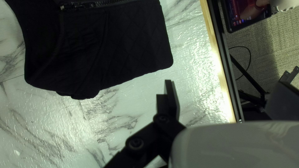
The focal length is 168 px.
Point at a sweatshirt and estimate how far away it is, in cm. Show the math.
Location: (131, 40)
Edge pixels: (25, 50), (170, 50)
Span in pixels = 170 - 25 = 145 px
Actual span: about 27.8 cm
Distance from the camera = focal length * actual span / span in pixels = 168 * 27.8 / 145 = 32.2 cm
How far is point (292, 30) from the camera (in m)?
1.302
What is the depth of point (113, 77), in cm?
34.2
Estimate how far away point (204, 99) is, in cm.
39.2
